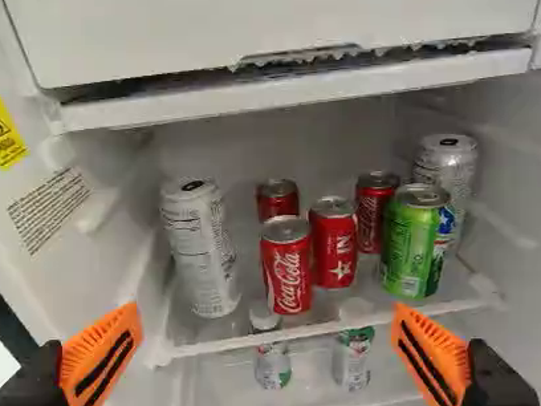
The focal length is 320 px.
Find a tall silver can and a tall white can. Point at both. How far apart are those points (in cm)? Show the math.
Tall silver can: at (447, 163), depth ≈ 32.9 cm
Tall white can: at (200, 248), depth ≈ 31.5 cm
Gap in the image plane ≈ 26.9 cm
Depth gap = 32.9 - 31.5 = 1.4 cm
Total distance = √(gap in the image plane² + depth gap²) = √(26.9² + 1.4²) = 26.9 cm
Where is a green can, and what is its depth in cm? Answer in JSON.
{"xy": [413, 243], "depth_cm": 31.8}
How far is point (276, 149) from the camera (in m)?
0.523
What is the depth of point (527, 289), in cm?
32.2
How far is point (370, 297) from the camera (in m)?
0.388
